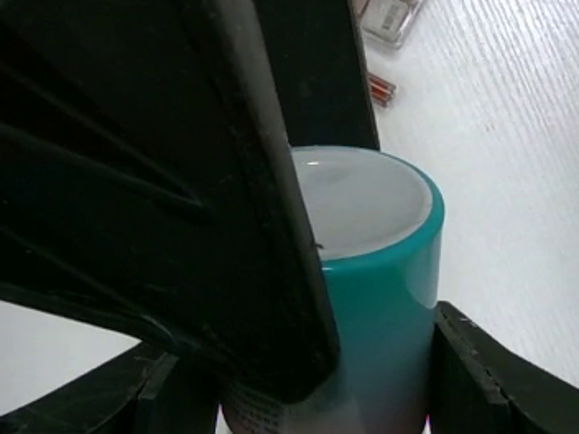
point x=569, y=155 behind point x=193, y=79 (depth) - 24.8 centimetres
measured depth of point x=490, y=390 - 8.7 centimetres
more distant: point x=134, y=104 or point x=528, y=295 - point x=528, y=295
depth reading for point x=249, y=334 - 9.2 centimetres
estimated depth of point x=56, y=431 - 7.5 centimetres
